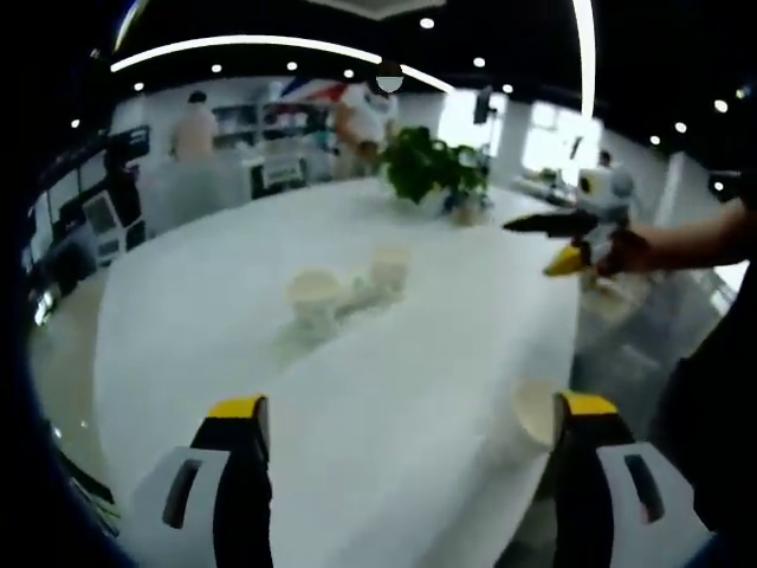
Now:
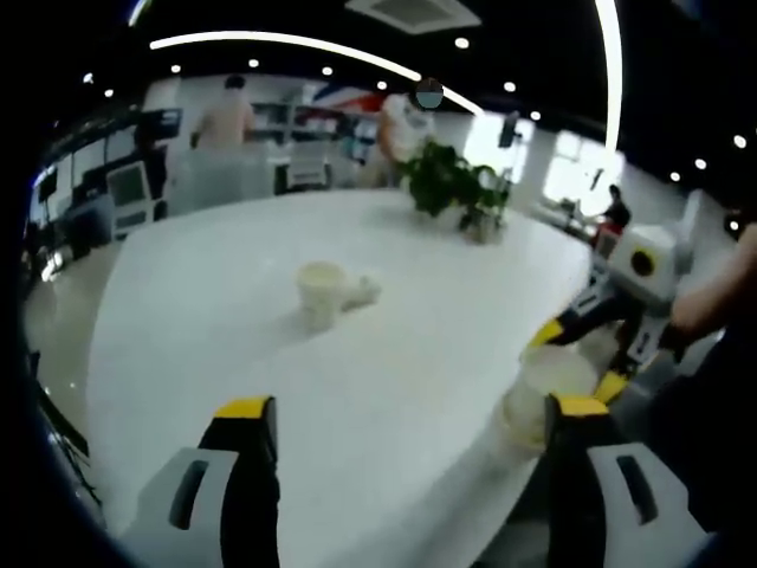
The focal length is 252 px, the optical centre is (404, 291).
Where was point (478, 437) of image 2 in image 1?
[489, 428]
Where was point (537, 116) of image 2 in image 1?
[509, 89]
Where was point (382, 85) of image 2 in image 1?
[349, 74]
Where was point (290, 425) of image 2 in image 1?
[306, 443]
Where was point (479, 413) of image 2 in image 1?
[487, 404]
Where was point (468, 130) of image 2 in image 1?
[441, 109]
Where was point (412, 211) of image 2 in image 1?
[394, 199]
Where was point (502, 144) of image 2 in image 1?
[477, 121]
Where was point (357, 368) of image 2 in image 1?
[362, 375]
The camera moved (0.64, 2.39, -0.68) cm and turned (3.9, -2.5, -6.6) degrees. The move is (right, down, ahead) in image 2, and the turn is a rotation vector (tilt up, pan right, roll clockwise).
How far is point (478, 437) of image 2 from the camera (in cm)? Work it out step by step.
Match in image 1: (489, 428)
Lens distortion: too large to triangulate
Depth by eye ≈ 25.5 cm
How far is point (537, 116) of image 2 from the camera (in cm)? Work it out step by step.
Match in image 1: (509, 89)
Lens distortion: too large to triangulate
Depth by eye ≈ 389.4 cm
